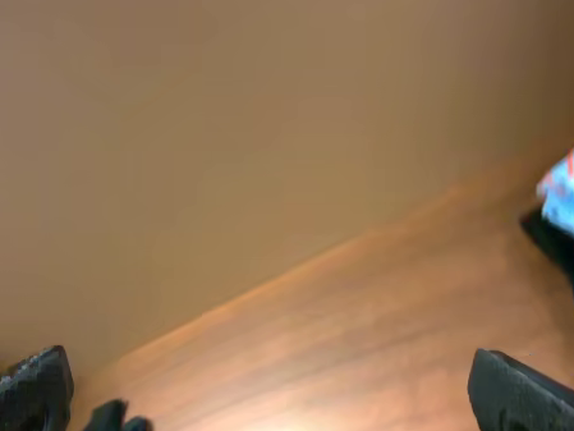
Prompt: For this image, is the camera closer to the point at (260,40) or not, when compared with the point at (217,381)? Yes or no?
Response: yes

Prompt: Estimate depth: the point at (569,235). Tell me briefly.
Response: Around 44.0 centimetres.

Prompt: depth of the point at (210,134)
Tell me briefly.
Response: Looks like 57.7 centimetres.

Prompt: How far back from the point at (159,8) is the point at (173,113) along the optical axis? Answer in a sentence.
Response: The point at (173,113) sits 9.5 centimetres further back.

Prompt: I want to know how far the point at (132,56) is from the camera. Answer in a sentence.
Response: Its depth is about 49.1 centimetres.

